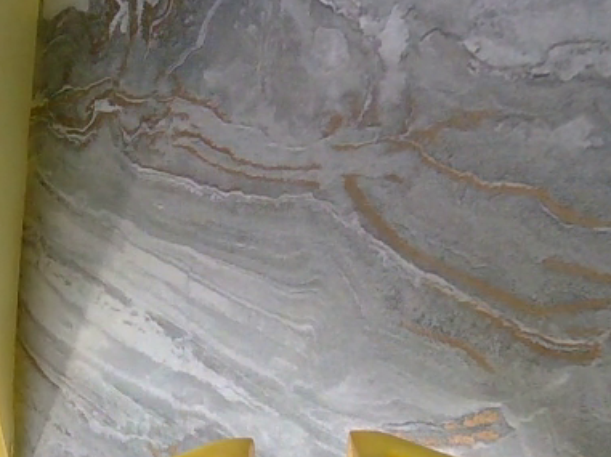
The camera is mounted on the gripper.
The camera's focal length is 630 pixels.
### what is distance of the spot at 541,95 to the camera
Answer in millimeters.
Around 99 mm.

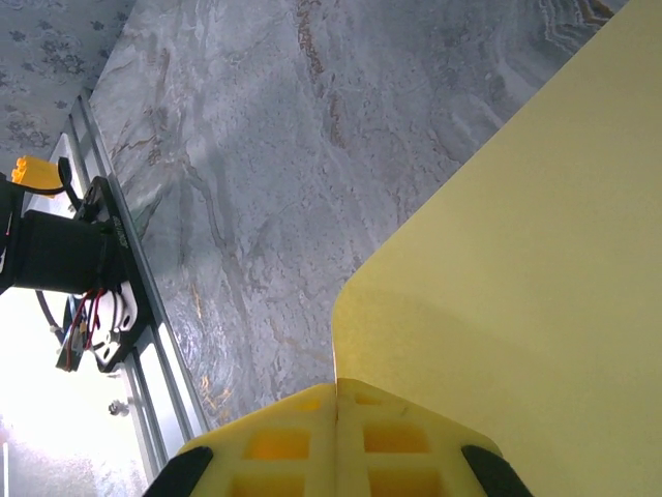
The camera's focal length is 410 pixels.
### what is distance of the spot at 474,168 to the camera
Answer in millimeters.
Around 153 mm.

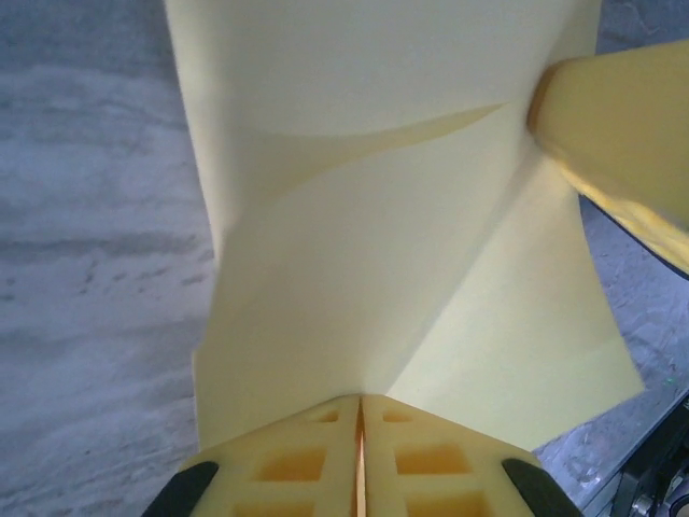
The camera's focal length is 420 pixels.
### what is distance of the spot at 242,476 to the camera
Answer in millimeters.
Around 61 mm.

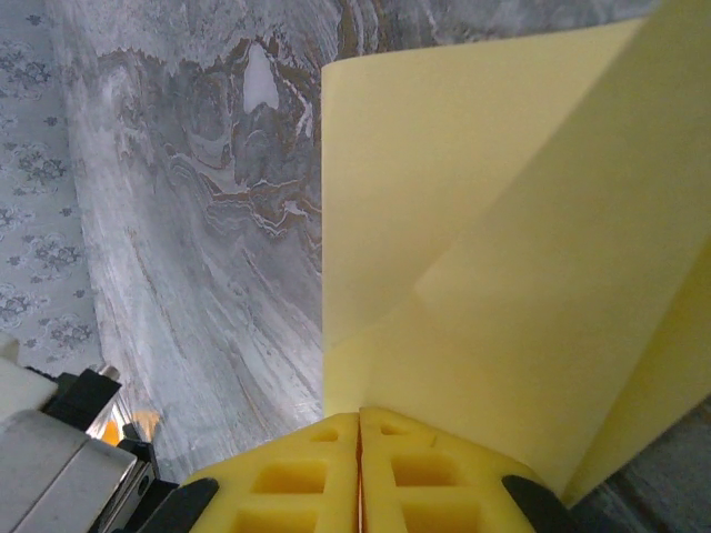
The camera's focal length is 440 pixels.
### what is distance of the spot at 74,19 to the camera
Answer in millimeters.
Around 345 mm.

